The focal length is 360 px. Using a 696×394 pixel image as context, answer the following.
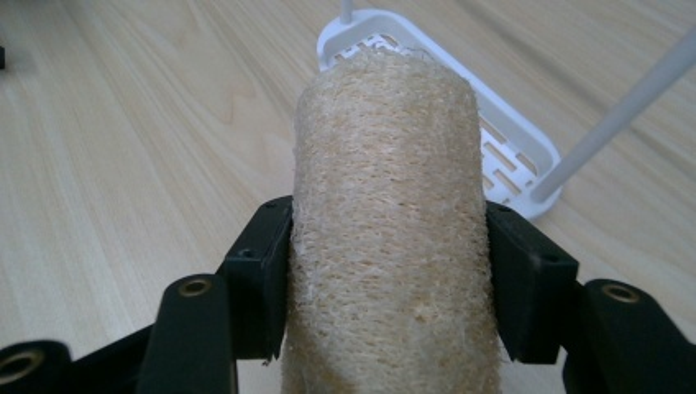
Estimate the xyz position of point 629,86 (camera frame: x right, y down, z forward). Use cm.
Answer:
(17.8, -7.0, 22.4)

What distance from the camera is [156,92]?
0.732 feet

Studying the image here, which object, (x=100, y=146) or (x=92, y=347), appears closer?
(x=92, y=347)

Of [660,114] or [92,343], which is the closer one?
[92,343]

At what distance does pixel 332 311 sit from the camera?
0.201ft

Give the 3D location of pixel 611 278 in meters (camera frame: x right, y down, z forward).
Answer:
(0.127, 0.039, 0.170)

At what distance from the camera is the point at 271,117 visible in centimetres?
21.4

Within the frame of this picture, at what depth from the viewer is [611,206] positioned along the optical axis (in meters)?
0.187

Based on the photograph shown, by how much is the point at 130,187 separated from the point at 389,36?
185 millimetres

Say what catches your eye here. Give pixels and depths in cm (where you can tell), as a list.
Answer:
- tan loofah cylinder (386, 222): 6.3 cm
- white wire rack (508, 140)

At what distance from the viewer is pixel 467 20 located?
0.823 ft

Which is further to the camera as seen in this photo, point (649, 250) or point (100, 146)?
point (100, 146)

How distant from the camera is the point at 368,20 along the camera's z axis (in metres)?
0.232

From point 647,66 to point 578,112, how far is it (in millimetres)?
67

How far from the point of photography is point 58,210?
0.188m

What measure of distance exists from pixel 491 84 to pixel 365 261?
0.203m

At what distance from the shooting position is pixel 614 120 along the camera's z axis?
0.119 m
